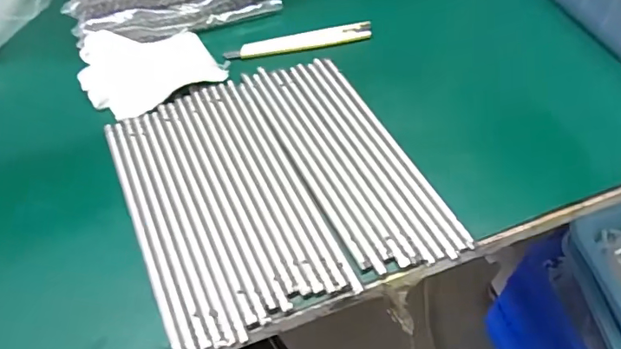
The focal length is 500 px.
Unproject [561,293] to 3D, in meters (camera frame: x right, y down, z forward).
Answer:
(0.399, 0.189, 0.790)

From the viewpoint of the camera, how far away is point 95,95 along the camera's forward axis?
445mm

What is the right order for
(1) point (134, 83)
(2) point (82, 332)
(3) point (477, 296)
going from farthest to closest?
(3) point (477, 296) → (2) point (82, 332) → (1) point (134, 83)

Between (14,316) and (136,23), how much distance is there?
1.272ft

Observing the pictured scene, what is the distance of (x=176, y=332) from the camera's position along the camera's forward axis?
0.325m

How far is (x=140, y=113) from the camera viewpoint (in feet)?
1.445

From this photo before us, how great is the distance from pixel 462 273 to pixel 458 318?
9.2 cm

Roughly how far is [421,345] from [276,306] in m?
0.809

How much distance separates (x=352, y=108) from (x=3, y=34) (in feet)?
1.194

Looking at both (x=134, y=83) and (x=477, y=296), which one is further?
(x=477, y=296)

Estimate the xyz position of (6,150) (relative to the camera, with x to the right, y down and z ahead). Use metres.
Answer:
(-0.346, -0.027, 0.567)

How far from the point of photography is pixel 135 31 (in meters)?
0.481

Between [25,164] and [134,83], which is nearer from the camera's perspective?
[134,83]

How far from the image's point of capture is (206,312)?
0.331 m

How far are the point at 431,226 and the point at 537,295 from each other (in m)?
0.591

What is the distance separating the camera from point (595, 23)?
436 millimetres

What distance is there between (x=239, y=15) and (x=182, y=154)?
0.170 meters

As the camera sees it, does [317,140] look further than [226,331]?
Yes

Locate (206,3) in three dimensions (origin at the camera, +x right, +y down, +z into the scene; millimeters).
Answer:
(-99, -163, 476)

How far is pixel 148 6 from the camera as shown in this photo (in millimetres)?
467

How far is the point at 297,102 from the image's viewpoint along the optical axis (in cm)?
43.2

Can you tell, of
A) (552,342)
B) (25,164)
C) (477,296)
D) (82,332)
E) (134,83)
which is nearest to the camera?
(134,83)

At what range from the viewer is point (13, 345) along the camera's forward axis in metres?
0.603
